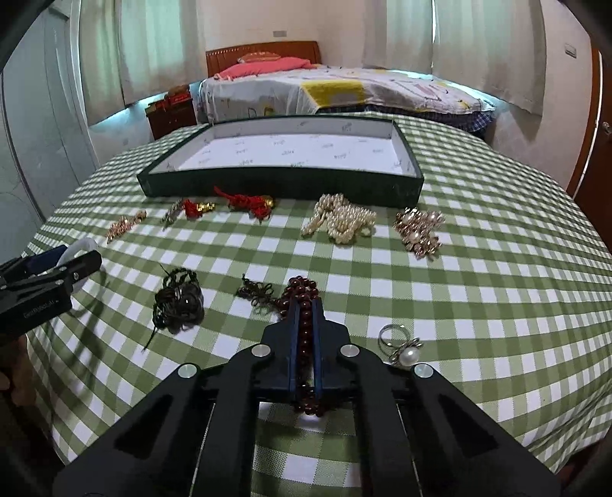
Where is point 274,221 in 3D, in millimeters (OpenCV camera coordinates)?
(-27, -22, 202)

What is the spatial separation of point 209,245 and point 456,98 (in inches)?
56.10

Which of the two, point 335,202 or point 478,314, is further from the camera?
point 335,202

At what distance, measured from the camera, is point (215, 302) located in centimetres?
14.5

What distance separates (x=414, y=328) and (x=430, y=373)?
68mm

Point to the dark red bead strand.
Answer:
(303, 290)

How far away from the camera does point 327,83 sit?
57.2cm

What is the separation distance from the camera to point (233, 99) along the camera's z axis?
3.346 ft

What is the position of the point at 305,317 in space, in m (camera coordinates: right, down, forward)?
(0.000, 0.034, 0.112)

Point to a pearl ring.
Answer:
(404, 348)

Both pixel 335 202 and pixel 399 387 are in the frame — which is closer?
pixel 399 387

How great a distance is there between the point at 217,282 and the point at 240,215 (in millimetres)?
78

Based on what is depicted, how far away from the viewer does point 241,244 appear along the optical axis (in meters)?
0.185

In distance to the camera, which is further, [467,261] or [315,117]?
[315,117]

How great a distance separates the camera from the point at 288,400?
65 mm

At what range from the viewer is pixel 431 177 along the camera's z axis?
0.254m

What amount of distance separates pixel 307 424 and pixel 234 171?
0.692ft

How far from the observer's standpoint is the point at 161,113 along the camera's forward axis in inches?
62.17

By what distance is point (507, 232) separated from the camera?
0.178 metres
